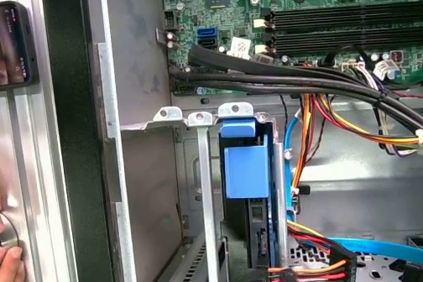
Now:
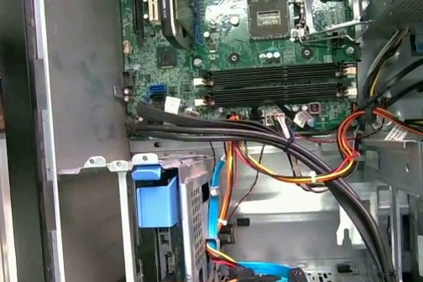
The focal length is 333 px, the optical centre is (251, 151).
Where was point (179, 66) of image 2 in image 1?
[232, 6]
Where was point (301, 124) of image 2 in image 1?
[381, 76]
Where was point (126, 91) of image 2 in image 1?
[169, 35]
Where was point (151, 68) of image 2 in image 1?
[198, 8]
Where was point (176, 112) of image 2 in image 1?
[245, 56]
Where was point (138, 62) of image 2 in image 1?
[181, 0]
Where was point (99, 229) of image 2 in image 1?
[150, 199]
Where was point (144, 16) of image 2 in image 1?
out of view
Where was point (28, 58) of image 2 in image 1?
out of view
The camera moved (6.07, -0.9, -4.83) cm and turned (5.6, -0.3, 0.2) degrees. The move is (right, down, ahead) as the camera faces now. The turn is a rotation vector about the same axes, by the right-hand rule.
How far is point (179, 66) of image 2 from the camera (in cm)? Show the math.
In image 1: (232, 6)
Lens distortion: small
Without the rotation = (232, 6) rotated by (-5.6, 0.3, -0.2) degrees = (234, 43)
Parallax in x = 234 - 179 = 55 px
Pixels from centre = 234 - 251 = -17 px
Depth = (focal length · move right - pixels from centre · move ahead) / parallax = (333 · 6.07 - (-17) · (-4.83)) / 55 = (2021.31 - 82.11) / 55 = 1939.2 / 55 = 35.3 cm
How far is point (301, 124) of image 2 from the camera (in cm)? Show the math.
In image 1: (381, 76)
Lens distortion: small
Without the rotation = (381, 76) rotated by (-5.6, 0.3, -0.2) degrees = (381, 109)
Parallax in x = 381 - 301 = 80 px
Pixels from centre = 381 - 251 = 130 px
Depth = (focal length · move right - pixels from centre · move ahead) / parallax = (333 · 6.07 - 130 · (-4.83)) / 80 = (2021.31 - (-627.9)) / 80 = 2649.21 / 80 = 33.1 cm
